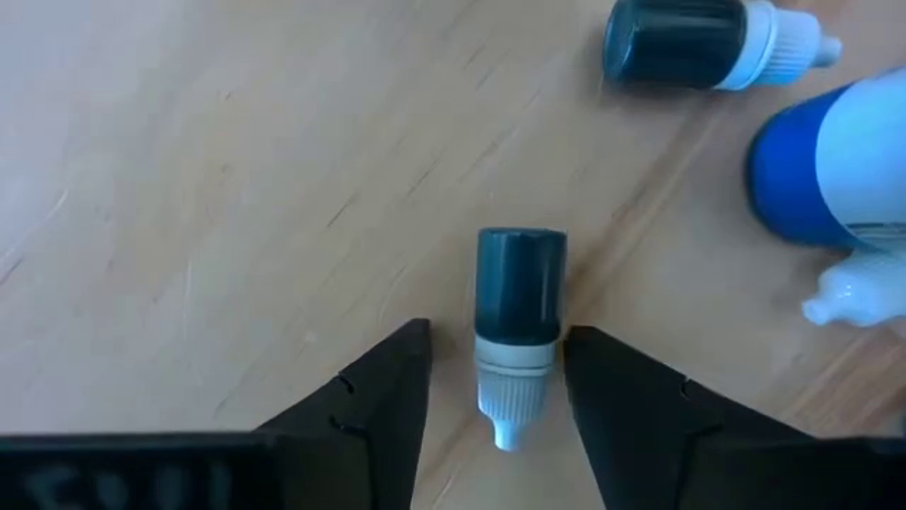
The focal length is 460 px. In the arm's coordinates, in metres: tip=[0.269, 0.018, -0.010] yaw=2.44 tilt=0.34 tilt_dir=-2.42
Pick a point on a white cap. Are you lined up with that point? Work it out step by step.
White cap: at (513, 390)
Spot straight below the gripper: (499, 339)
Offset right in the picture: about 0.000 m
Offset up in the picture: about -0.008 m
Picture right, in the arm's axes = (cos(yaw), sin(yaw)) = (cos(2.44), sin(2.44)) = (-0.764, 0.645)
Picture up, in the arm's axes = (-sin(yaw), cos(yaw)) = (-0.645, -0.764)
Move = offset right * picture right + offset up * picture up = 0.000 * (-0.764, 0.645) + (-0.008) * (-0.645, -0.764) = (0.005, 0.006) m
New position = tip + move = (0.269, 0.018) + (0.005, 0.006) = (0.274, 0.024) m
Length of the move = sqrt(0.005^2 + 0.006^2) = 0.008 m
Lined up (within 0.02 m)? 0.008 < 0.02, so yes
